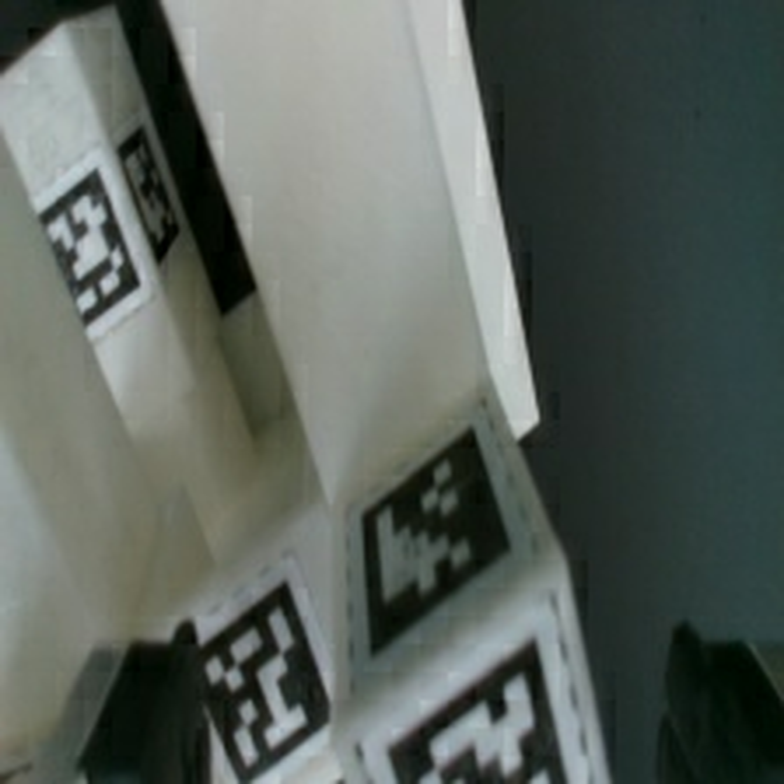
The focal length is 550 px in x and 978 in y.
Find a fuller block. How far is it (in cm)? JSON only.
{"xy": [467, 656], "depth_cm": 6.6}
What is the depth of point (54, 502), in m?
0.085
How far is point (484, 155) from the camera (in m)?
0.158
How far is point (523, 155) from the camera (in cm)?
18.8
